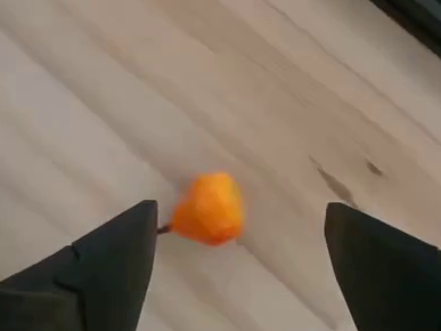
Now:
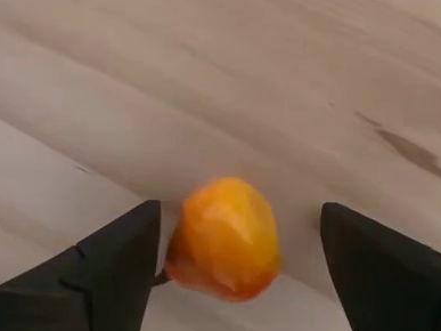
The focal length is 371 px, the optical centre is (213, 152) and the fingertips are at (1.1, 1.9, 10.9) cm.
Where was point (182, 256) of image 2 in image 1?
[184, 212]
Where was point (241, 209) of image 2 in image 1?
[225, 191]
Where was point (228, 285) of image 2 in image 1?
[208, 233]
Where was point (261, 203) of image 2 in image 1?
[238, 192]
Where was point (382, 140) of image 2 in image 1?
[320, 176]
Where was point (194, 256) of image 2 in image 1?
[190, 214]
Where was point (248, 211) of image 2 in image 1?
[229, 194]
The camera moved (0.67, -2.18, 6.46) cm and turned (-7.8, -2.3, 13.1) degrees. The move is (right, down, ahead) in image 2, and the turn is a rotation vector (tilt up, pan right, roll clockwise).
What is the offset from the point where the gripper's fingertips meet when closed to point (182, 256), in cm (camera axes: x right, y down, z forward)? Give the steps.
Match in image 1: (184, 212)
Lens distortion: small
With the camera's turn undone = (184, 212) rotated by (7.8, 2.3, -13.1) degrees = (208, 165)
Disparity in y = 165 - 256 = -91 px
Pixels from centre = 165 - 152 = 13 px
Depth = (focal length * move down - pixels from centre * move ahead) / disparity = (371 * (-2.18) - 13 * 6.46) / (-91) = (-808.78 - 83.98) / (-91) = -892.76 / (-91) = 9.8 cm
Right of the camera = (x - centre x) * depth / focal length = (182 - 213) * 9.8 / 371 = -0.8 cm
Down from the camera = (y - centre y) * depth / focal length = (256 - 152) * 9.8 / 371 = 2.7 cm
Offset = (right, down, depth) - fingertips = (-0.8, 2.7, 9.8) - (1.1, 1.9, 10.9) = (-1.9, 0.8, -1.1) cm
Between the fingers? yes
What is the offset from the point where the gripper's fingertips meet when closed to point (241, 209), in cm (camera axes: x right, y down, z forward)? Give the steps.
Match in image 1: (225, 191)
Lens distortion: small
With the camera's turn undone = (225, 191) rotated by (7.8, 2.3, -13.1) degrees = (243, 135)
Disparity in y = 135 - 209 = -74 px
Pixels from centre = 135 - 152 = -17 px
Depth = (focal length * move down - pixels from centre * move ahead) / disparity = (371 * (-2.18) - (-17) * 6.46) / (-74) = (-808.78 - (-109.82)) / (-74) = -698.96 / (-74) = 9.4 cm
Right of the camera = (x - centre x) * depth / focal length = (241 - 213) * 9.4 / 371 = 0.7 cm
Down from the camera = (y - centre y) * depth / focal length = (209 - 152) * 9.4 / 371 = 1.4 cm
Offset = (right, down, depth) - fingertips = (0.7, 1.4, 9.4) - (1.1, 1.9, 10.9) = (-0.4, -0.5, -1.5) cm
Between the fingers? yes
